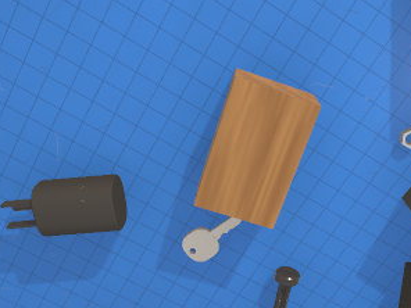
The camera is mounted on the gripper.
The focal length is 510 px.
Comparing the key at (x=206, y=240) and the block at (x=256, y=149), the more distant object is the key.
In this image, the depth of the plug at (x=74, y=206) is roughly 0.27 m.
The range from the camera to the bolt at (x=282, y=298) is 0.30 m.
As far as I can tell, the spot at pixel (x=139, y=271) is 0.32 m from the camera.
The camera depth at the spot at pixel (x=321, y=44) is 0.27 m.
